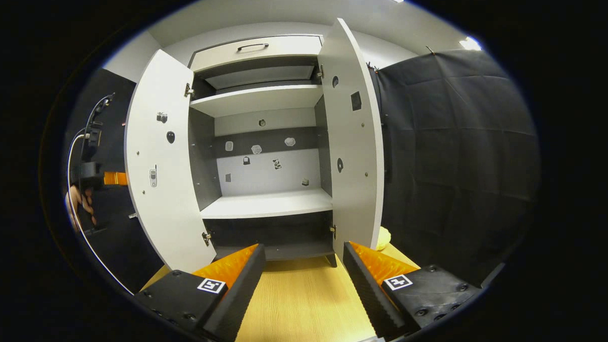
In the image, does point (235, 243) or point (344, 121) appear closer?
point (344, 121)

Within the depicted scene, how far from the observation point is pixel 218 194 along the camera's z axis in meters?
0.709

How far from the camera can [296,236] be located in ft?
2.240

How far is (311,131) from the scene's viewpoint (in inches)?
30.12

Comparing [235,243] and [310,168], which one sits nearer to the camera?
[235,243]

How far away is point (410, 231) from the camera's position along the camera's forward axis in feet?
3.065

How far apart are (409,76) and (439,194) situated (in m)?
0.992

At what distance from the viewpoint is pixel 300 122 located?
0.753 metres

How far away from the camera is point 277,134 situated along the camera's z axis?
0.747 meters

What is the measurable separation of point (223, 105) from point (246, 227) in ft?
2.216

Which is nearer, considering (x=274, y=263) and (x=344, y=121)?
(x=344, y=121)

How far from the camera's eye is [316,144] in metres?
0.778

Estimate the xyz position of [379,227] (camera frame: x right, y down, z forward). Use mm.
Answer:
(144, 121, 266)

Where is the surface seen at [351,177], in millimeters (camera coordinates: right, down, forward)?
(109, 18, 360)

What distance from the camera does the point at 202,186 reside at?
1.814 feet

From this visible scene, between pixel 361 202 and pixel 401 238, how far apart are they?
1.083 metres

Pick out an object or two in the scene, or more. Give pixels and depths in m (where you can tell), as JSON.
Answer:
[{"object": "wooden counter", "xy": [300, 300]}, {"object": "white cabinet", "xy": [266, 115], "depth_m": 0.727}]

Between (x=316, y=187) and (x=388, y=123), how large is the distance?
858 millimetres
